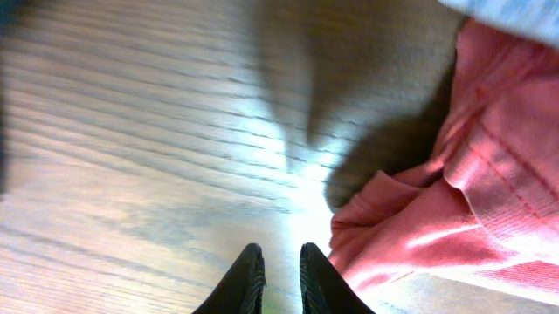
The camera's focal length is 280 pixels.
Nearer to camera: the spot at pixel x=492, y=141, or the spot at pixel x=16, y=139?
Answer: The spot at pixel x=492, y=141.
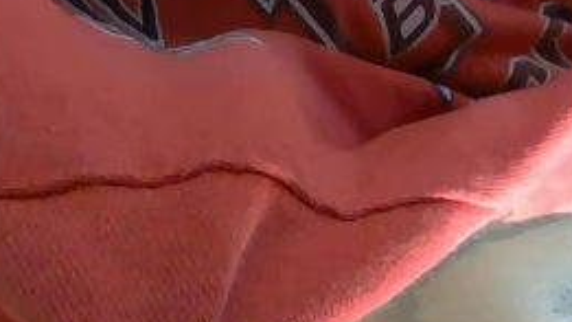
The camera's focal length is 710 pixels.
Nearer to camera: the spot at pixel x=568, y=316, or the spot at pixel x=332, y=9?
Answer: The spot at pixel x=332, y=9.
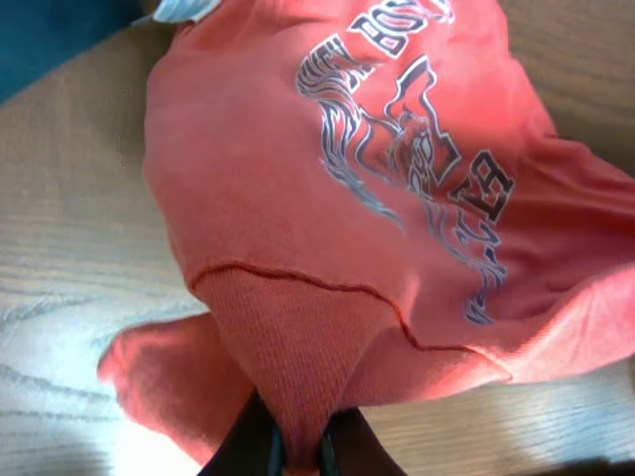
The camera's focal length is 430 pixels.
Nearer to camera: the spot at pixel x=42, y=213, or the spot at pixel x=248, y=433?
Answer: The spot at pixel x=248, y=433.
